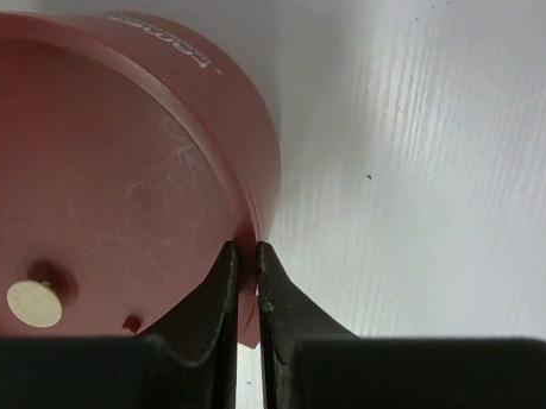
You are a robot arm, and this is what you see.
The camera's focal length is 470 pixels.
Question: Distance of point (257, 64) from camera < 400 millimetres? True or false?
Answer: True.

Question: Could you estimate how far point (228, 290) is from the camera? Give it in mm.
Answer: About 105 millimetres.

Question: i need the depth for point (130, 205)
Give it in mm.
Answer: About 149 millimetres.

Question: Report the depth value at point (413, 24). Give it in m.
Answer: About 0.202 metres.

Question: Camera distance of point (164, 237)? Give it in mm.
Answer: About 153 millimetres.

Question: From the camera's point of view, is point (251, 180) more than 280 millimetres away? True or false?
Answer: False.

